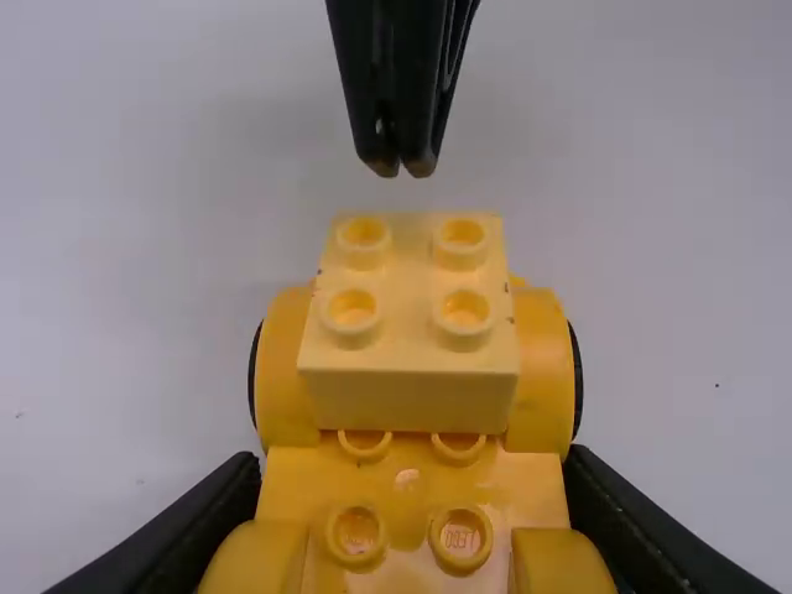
(1) Is the yellow car less than 40 mm from where the fingers end?
Solution: Yep.
(2) Is the light yellow block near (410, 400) less than 10 mm from where the fingers end?
Solution: Nope.
